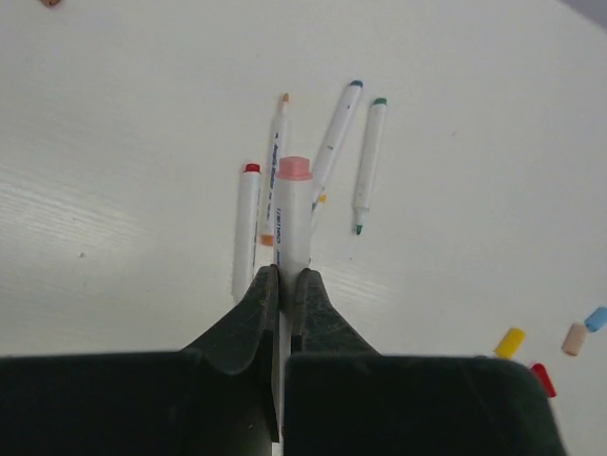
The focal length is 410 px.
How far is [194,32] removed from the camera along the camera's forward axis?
28.6 centimetres

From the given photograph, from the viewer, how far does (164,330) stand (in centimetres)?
26.5

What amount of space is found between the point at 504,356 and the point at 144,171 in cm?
32.8

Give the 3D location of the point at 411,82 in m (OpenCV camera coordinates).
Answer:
(0.091, -0.123, 0.347)

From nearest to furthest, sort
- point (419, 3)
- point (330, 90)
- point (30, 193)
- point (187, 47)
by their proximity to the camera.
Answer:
point (30, 193)
point (187, 47)
point (330, 90)
point (419, 3)

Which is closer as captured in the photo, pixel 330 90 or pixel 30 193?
pixel 30 193

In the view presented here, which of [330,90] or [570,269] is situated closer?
[330,90]

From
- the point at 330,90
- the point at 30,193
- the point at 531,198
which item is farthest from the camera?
the point at 531,198

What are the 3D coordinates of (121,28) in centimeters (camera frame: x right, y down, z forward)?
(-11.9, -13.0, 26.9)

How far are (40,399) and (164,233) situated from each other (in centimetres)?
24.8

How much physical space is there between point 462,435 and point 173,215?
10.33 inches

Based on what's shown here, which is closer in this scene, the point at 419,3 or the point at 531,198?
the point at 419,3

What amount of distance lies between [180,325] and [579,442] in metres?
0.391

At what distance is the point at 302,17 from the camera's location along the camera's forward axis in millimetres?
316

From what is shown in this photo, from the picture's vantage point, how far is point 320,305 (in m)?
0.105

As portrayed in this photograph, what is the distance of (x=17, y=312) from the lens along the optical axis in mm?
237

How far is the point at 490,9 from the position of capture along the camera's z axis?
38.6cm

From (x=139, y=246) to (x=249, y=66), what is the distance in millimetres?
148

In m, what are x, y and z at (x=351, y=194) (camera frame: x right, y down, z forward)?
(0.037, -0.026, 0.319)

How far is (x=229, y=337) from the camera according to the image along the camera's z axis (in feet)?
0.275

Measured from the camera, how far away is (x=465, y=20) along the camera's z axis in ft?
1.227

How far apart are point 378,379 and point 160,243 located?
256mm

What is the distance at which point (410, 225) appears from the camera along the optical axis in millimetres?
336
